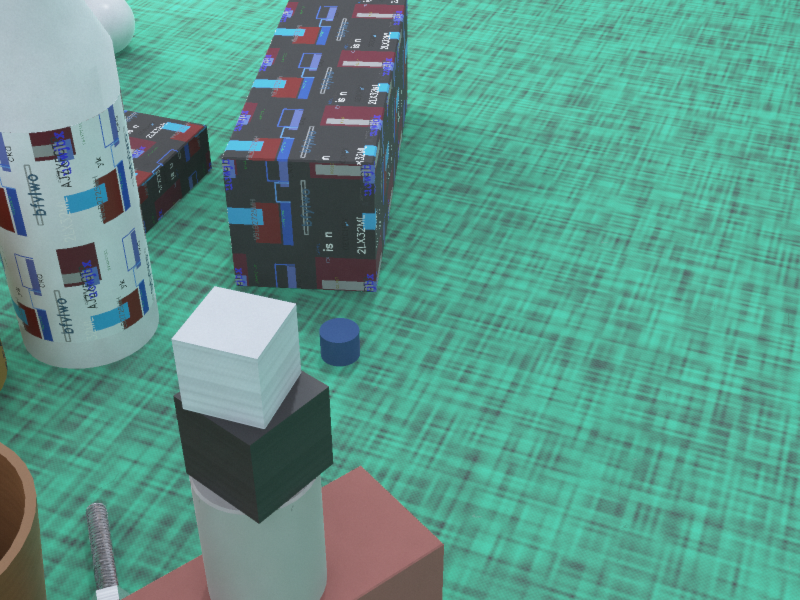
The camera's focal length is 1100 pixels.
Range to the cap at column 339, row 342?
0.487m
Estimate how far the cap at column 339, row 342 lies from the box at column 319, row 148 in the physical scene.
0.091m
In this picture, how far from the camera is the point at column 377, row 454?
0.451m
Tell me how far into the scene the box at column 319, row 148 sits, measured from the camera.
0.507m
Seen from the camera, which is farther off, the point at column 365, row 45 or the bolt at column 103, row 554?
the point at column 365, row 45
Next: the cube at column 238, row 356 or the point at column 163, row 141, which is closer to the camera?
the cube at column 238, row 356
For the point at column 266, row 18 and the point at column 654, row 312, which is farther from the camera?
the point at column 266, row 18
